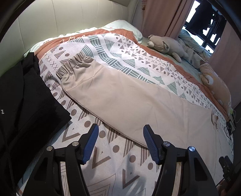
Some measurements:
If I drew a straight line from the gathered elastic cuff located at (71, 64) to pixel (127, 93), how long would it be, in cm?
19.9 centimetres
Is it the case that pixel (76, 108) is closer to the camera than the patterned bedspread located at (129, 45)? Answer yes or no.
yes
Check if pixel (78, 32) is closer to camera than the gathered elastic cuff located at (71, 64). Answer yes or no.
no
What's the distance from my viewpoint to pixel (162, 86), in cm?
35.9 centimetres
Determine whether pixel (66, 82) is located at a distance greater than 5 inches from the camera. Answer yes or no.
yes
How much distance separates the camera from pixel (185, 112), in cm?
30.0 centimetres
